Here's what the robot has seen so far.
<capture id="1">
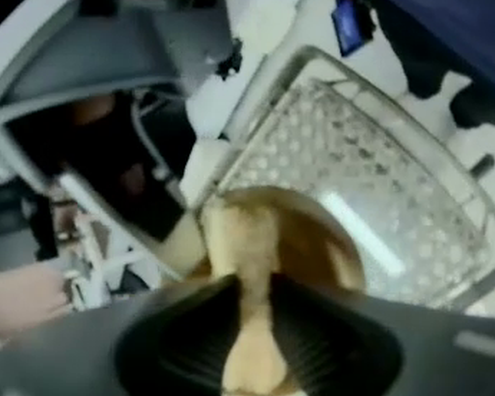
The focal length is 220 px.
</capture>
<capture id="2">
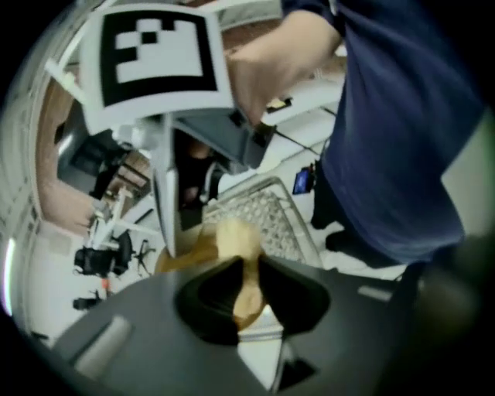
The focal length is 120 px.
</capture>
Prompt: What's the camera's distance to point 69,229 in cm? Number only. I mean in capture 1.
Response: 166.1

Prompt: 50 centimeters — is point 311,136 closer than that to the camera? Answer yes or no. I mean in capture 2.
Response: no

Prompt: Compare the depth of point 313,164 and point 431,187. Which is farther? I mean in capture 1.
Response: point 313,164

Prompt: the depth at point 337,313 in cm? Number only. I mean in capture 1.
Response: 7.2

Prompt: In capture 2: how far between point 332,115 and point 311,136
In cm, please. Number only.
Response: 52.2

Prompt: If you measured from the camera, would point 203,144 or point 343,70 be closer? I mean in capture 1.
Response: point 343,70

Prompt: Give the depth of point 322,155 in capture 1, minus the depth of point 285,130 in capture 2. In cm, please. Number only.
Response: -86.1

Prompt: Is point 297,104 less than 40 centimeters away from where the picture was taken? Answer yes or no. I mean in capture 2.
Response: no

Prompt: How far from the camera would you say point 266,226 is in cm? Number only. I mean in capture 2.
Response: 44.6

